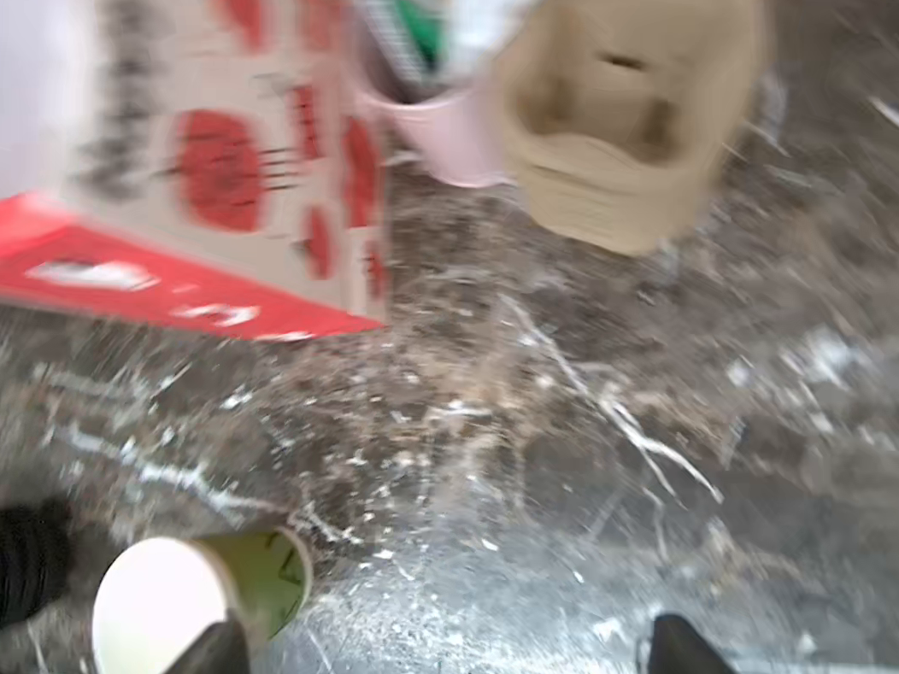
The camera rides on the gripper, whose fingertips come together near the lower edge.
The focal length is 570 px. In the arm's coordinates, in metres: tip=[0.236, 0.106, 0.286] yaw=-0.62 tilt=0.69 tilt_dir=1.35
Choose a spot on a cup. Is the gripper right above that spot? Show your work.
Cup: pixel (172, 585)
Where the gripper would land: (582, 488)
Error right in the image ≈ -0.206 m
Error up in the image ≈ -0.047 m
Image right, in the arm's axes = (cos(yaw), sin(yaw)) = (cos(-0.62), sin(-0.62)) = (0.814, -0.581)
Image up, in the arm's axes = (-sin(yaw), cos(yaw)) = (0.581, 0.814)
Move = error right × image right + error up × image up = -0.206 × (0.814, -0.581) + (-0.047) × (0.581, 0.814) = (-0.195, 0.081) m
Target = tip + move = (0.236, 0.106) + (-0.195, 0.081) = (0.041, 0.187) m
Length of the move = √((-0.195)² + 0.081²) = 0.211 m
Lined up (within 0.02 m)? 0.211 ≥ 0.02, so no
